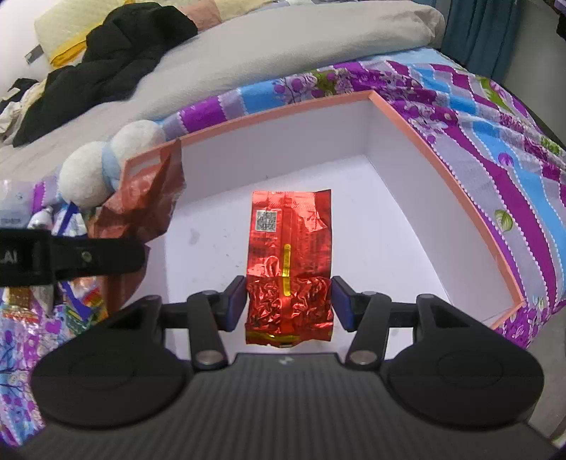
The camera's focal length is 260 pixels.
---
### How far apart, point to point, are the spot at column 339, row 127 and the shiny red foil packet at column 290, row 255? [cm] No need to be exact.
About 25cm apart.

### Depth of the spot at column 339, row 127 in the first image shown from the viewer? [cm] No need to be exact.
It's about 34cm away.

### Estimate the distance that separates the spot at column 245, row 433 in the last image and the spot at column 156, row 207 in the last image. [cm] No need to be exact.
About 12cm.

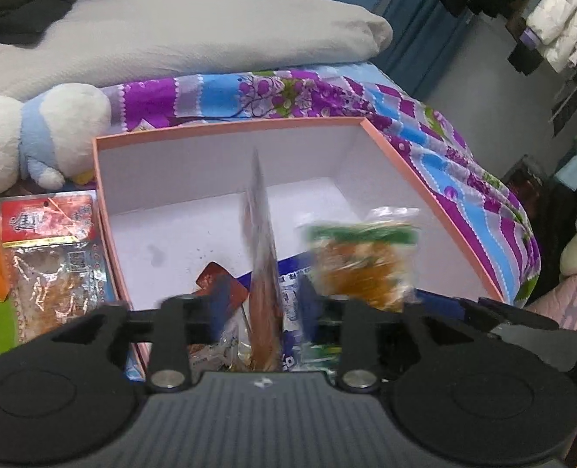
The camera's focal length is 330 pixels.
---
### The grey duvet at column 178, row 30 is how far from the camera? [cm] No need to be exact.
I'd estimate 48cm.

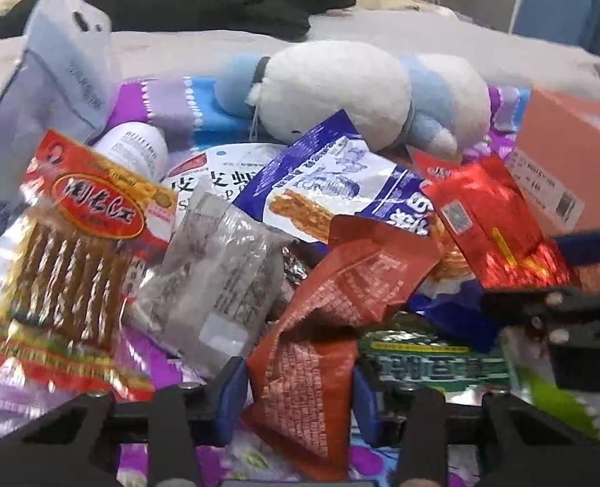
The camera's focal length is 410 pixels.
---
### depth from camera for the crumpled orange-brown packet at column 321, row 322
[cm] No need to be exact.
Its depth is about 15cm.

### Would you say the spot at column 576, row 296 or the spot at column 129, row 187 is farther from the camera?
The spot at column 129, row 187.

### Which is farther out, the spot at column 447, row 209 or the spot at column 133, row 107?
The spot at column 133, row 107 is farther.

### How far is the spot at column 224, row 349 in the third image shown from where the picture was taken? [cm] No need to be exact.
The camera is 18cm from the spot at column 224, row 349 in the third image shown.

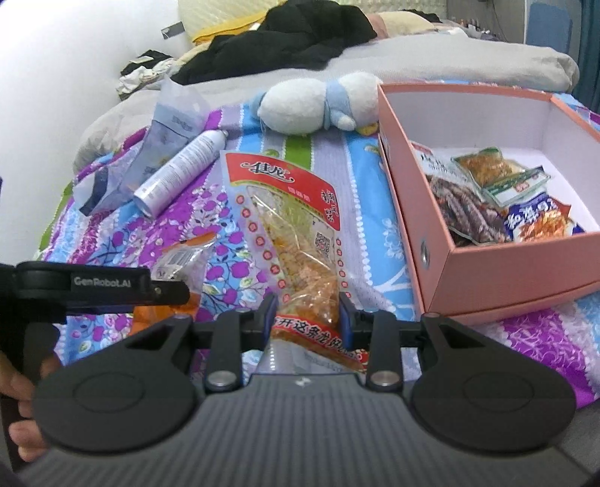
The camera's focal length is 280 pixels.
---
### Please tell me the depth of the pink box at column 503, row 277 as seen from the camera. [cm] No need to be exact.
Somewhere near 16cm.

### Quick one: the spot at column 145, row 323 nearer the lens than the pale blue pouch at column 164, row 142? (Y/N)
Y

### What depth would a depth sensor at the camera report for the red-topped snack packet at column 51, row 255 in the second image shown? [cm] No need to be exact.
Approximately 25cm.

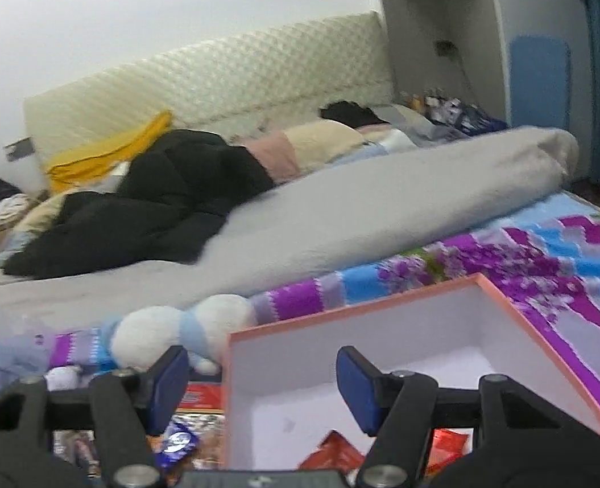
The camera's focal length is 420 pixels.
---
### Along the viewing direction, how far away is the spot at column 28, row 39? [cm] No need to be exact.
Maybe 162cm.

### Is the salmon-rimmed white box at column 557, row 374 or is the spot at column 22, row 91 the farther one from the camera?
The spot at column 22, row 91, I'd say.

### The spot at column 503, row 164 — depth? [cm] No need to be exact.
The depth is 94cm.

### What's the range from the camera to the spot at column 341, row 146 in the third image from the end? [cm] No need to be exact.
28cm.

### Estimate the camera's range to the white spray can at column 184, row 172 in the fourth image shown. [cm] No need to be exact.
44cm, roughly.

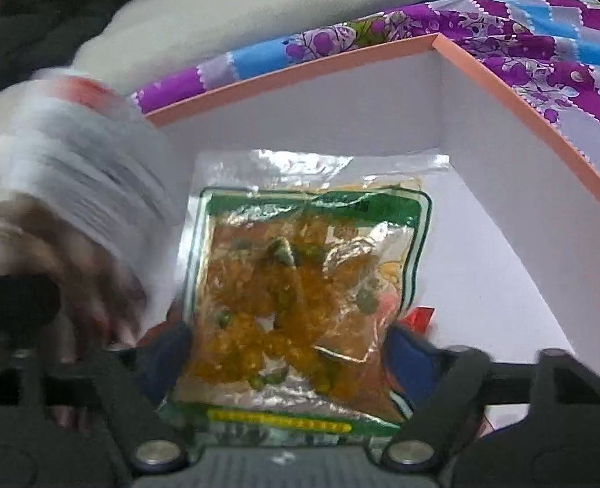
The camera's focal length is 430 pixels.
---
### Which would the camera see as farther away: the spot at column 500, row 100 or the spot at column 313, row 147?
The spot at column 313, row 147 is deeper.

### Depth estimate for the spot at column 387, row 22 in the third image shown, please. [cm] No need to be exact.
74cm.

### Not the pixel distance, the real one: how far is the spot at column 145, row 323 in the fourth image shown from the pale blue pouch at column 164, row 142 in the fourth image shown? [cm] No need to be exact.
roughly 35cm

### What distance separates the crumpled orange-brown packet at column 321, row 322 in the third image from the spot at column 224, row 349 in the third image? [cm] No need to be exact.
Looks like 6cm.

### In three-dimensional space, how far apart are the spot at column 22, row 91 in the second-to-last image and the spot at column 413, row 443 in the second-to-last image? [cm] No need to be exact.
Approximately 232cm.

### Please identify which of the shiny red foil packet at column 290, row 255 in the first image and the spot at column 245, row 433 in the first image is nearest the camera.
the spot at column 245, row 433 in the first image

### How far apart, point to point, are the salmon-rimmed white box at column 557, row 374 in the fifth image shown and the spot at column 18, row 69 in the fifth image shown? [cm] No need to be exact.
It comes to 236cm.

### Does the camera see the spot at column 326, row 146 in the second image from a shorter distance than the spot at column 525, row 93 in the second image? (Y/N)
Y

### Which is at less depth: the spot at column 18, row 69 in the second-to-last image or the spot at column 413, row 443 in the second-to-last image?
The nearer one is the spot at column 413, row 443 in the second-to-last image.

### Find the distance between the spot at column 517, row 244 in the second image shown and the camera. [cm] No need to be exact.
Its depth is about 63cm.

